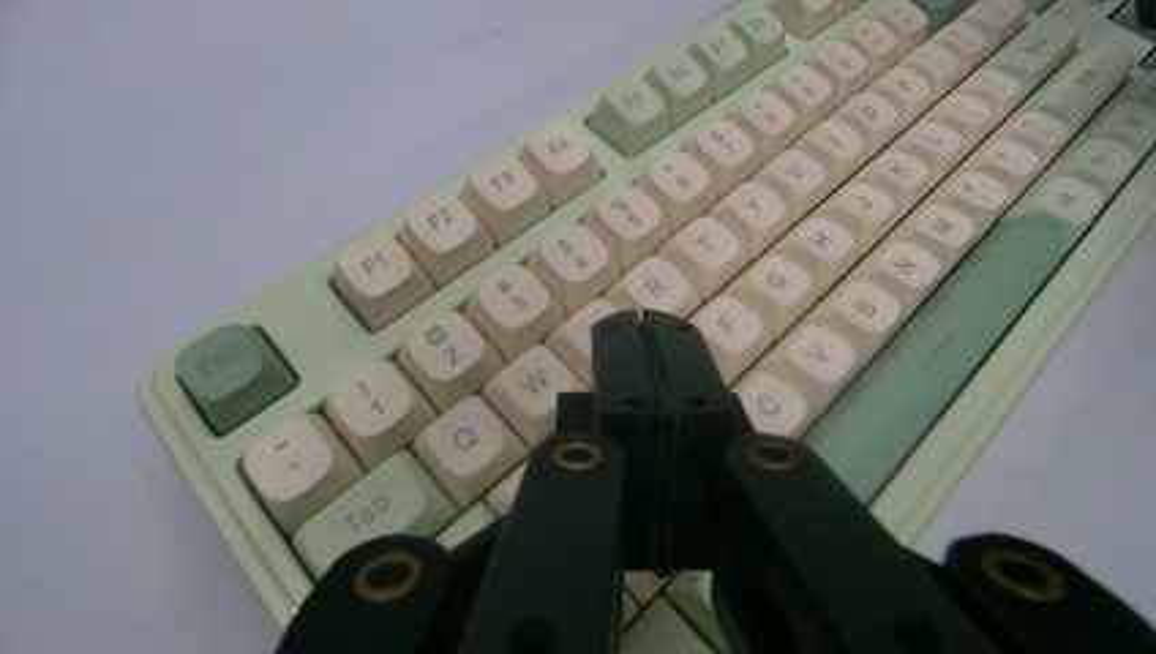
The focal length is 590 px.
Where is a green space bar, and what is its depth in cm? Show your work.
Pixel: (865, 434)
Edge pixels: (910, 318), (968, 371)
Size in pixels = √((968 − 910)² + (371 − 318)²) = 79 px
Real size ≈ 1.7 cm
Distance from the camera = focal length × real size ÷ size in pixels = 590 × 1.7 ÷ 79 = 12.7 cm
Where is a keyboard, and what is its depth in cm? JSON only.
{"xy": [841, 183], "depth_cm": 17.1}
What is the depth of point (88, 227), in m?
0.192
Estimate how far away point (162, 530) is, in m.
0.142
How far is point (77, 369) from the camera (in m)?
0.165
